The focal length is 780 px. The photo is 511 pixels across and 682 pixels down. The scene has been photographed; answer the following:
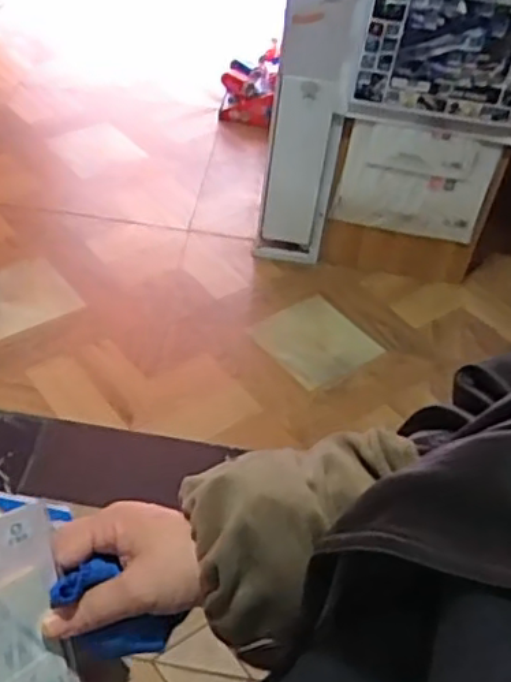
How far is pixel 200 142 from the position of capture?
8.059 ft

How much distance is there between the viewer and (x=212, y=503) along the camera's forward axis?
41.3 cm

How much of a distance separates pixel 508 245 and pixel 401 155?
1.911 ft

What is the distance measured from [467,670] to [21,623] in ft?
0.847

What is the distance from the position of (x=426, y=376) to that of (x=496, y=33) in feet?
2.389

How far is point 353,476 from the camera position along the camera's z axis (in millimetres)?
429

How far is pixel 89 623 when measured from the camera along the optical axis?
418 mm

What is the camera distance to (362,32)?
1.676 metres

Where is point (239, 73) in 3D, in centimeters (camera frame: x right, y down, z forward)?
(-5.3, -84.6, 249.4)

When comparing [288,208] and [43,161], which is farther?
[43,161]

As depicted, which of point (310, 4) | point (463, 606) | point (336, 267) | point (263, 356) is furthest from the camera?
point (336, 267)

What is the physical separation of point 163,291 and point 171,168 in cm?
51.9

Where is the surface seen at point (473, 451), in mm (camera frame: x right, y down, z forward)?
(77, 39, 281)

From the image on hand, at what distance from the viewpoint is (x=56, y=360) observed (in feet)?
5.843

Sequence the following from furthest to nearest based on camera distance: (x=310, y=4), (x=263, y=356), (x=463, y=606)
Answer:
(x=263, y=356) > (x=310, y=4) > (x=463, y=606)

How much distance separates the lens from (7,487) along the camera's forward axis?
1530 millimetres

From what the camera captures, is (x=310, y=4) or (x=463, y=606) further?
(x=310, y=4)

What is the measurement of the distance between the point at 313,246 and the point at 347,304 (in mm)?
190

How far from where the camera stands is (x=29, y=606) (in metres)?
0.415

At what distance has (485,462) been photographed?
0.275m

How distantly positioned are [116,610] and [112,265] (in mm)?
1690

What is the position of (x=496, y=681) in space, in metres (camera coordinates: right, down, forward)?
(0.071, 0.101, 0.233)
